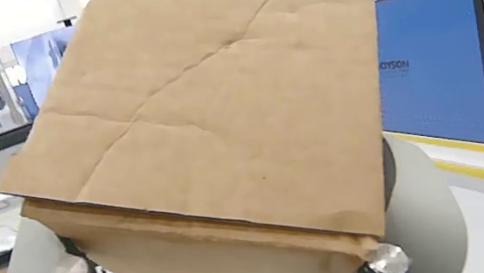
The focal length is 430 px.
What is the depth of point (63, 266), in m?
0.09
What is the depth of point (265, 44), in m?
0.11
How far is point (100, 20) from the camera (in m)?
0.11
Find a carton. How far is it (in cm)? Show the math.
Pixel: (220, 103)
Opposite edges: (33, 129), (383, 138)
Size in pixels = sqrt((383 - 33)^2 + (138 - 129)^2) = 350 px
Real size: about 7.9 cm
Depth = focal length * real size / size in pixels = 430 * 7.9 / 350 = 9.7 cm
